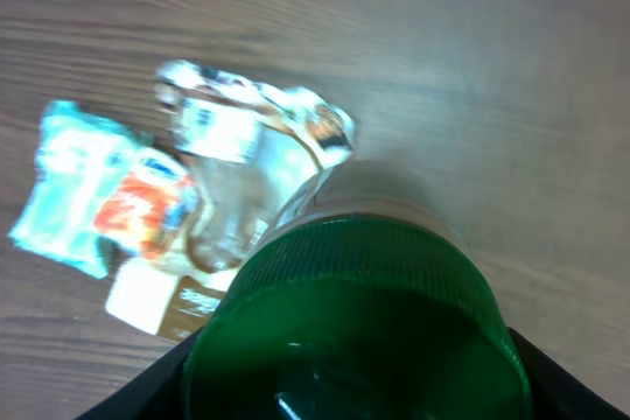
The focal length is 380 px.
1. Is it accurate to tell a viewer of this photo that the green Knorr lid at pixel <355, 331> sits on the right side of the teal packet at pixel <88, 146>?
Yes
2. Is the sign of range_to(the green Knorr lid at pixel <355, 331>) minus range_to(the teal packet at pixel <88, 146>) positive or negative?
Negative
3. Reading the photo as a north-up map, which of the green Knorr lid at pixel <355, 331> or the teal packet at pixel <88, 146> would you reach first when walking in from its northern edge?
The teal packet
4. During a right-to-left gripper sweep in the camera's view, is the teal packet at pixel <88, 146> reached before or after the gripper's present spot?
After
